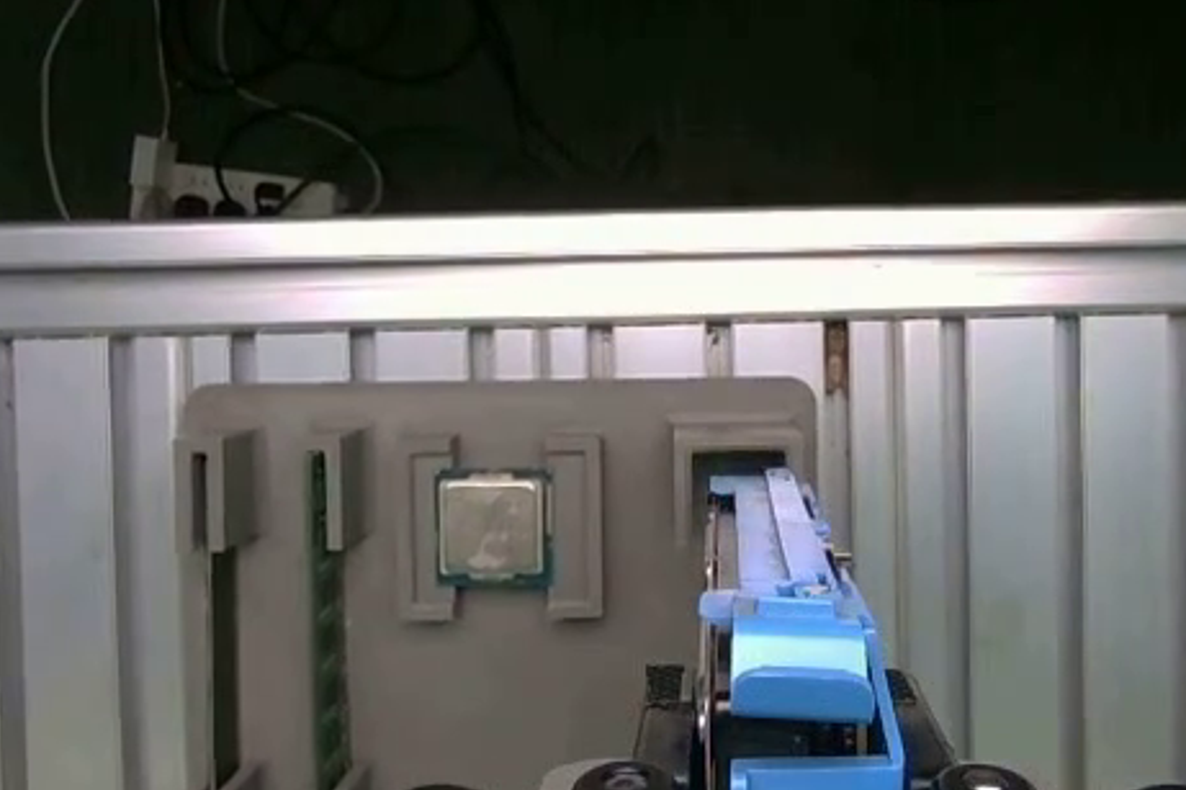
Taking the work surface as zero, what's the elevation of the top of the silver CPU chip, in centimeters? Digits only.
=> 2.2
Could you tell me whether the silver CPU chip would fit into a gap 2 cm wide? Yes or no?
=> No.
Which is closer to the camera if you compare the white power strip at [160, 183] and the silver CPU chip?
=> silver CPU chip
